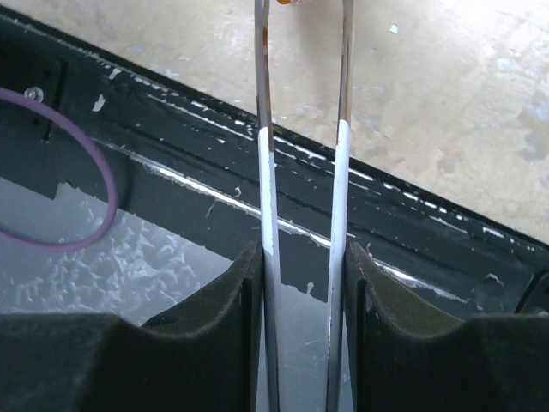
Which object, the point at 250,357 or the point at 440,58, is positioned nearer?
the point at 250,357

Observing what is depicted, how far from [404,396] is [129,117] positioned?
30.7cm

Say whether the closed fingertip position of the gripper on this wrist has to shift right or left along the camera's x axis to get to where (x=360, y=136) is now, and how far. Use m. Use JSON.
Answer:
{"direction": "right", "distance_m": 0.054}

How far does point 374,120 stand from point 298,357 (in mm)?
211

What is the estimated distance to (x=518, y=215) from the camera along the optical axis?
0.267m

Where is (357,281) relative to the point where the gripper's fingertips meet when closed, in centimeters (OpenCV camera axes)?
(1.1, 0.4, -4.2)

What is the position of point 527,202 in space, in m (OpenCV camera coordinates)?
(0.194, -0.002, 0.264)

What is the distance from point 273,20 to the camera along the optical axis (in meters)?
0.279

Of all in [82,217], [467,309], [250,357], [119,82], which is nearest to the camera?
[250,357]

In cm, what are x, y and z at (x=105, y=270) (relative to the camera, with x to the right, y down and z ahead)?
(-14.9, 5.8, 34.4)

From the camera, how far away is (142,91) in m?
0.307

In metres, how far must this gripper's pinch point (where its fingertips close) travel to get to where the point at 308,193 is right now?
0.149

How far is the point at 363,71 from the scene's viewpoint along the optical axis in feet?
0.893

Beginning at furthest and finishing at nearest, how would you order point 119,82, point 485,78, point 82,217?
point 82,217, point 119,82, point 485,78

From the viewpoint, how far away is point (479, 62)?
0.254 m

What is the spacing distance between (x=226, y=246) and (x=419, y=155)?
17.1 cm

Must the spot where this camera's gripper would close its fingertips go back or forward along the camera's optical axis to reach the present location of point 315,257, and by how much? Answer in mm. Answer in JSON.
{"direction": "forward", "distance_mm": 150}

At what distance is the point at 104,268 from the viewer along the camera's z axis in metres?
0.344

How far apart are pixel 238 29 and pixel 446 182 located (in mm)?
197

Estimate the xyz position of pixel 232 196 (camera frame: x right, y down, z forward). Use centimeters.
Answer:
(-3.4, -0.8, 30.6)

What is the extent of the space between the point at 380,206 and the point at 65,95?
0.894 feet

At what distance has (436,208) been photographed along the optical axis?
278mm

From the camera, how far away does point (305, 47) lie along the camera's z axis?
0.910 feet

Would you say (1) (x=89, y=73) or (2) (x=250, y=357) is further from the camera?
(1) (x=89, y=73)

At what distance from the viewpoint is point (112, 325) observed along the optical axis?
41 mm

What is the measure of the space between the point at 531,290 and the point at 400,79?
0.195 m
